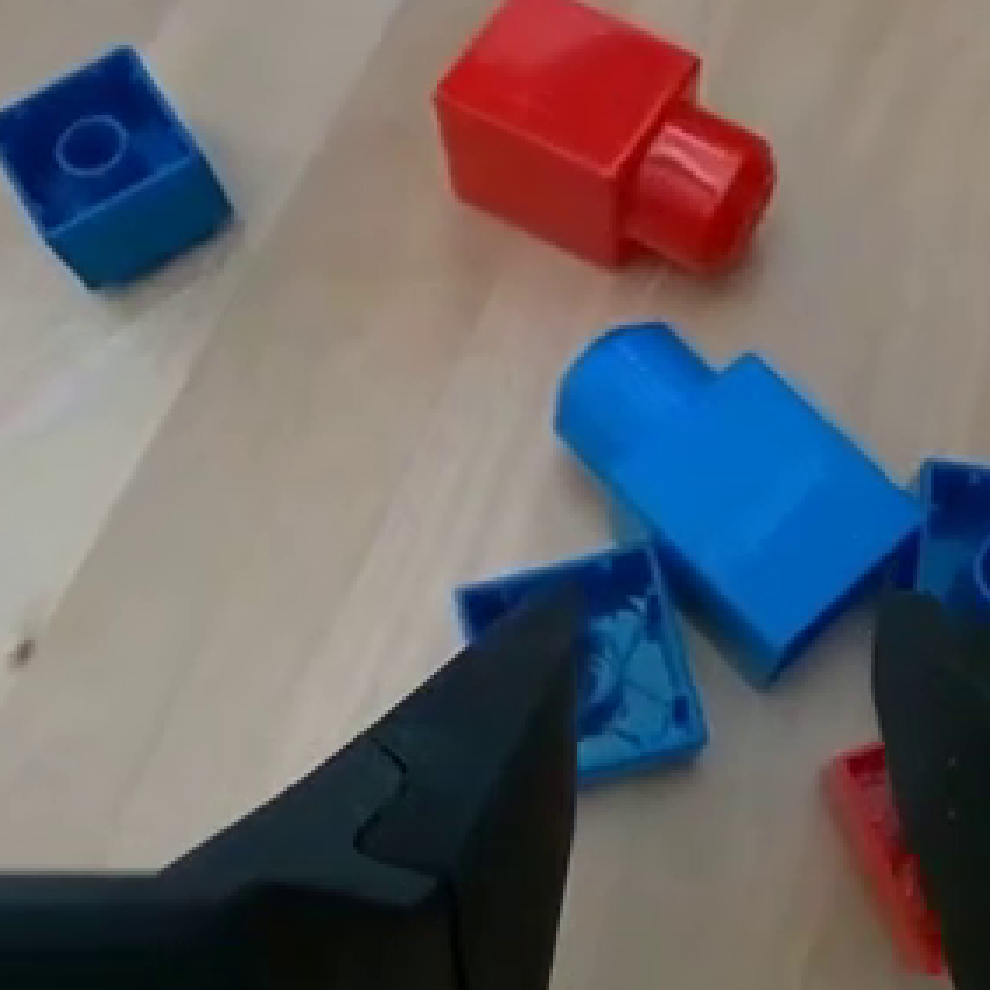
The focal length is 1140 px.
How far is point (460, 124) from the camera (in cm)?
20.2
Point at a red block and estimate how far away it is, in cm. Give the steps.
Pixel: (592, 155)
Edges: (453, 70), (761, 212)
Size in pixels = √((761 − 453)² + (212 − 70)²) = 339 px
Actual size ≈ 6.0 cm
Depth = focal length × actual size / size in pixels = 1140 × 6.0 / 339 = 20.2 cm
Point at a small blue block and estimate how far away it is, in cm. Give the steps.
Pixel: (120, 190)
Edges: (57, 82), (161, 264)
Size in pixels = √((161 − 57)² + (264 − 82)²) = 210 px
Actual size ≈ 3.8 cm
Depth = focal length × actual size / size in pixels = 1140 × 3.8 / 210 = 20.6 cm
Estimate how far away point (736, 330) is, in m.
0.215
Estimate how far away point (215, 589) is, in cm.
19.8
